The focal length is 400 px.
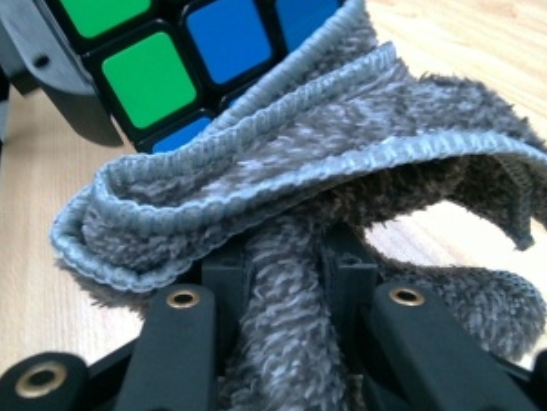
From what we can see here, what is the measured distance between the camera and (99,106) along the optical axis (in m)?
0.105

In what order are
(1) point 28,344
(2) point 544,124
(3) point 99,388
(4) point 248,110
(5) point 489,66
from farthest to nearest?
1. (5) point 489,66
2. (2) point 544,124
3. (1) point 28,344
4. (4) point 248,110
5. (3) point 99,388

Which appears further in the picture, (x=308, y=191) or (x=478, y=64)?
(x=478, y=64)

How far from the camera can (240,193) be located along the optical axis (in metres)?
0.076

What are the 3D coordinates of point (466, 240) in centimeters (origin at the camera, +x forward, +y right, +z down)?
(19.3, 9.0, 1.7)

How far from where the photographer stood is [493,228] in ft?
0.649

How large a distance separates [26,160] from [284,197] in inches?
9.74

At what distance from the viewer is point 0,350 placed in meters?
0.164

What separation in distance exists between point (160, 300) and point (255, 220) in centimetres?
2.4

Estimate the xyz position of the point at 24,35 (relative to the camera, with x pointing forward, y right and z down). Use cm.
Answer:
(9.5, -6.3, -4.3)

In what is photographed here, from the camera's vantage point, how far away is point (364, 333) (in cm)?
7.2

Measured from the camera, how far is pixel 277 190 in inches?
2.97

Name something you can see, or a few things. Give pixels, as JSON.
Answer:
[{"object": "grey cloth", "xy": [328, 197]}]

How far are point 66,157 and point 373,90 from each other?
0.771 ft

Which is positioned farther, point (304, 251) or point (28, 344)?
point (28, 344)

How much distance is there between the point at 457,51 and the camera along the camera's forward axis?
0.311 meters

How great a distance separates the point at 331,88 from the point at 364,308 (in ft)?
0.146

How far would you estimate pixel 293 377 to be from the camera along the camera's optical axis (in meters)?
0.064
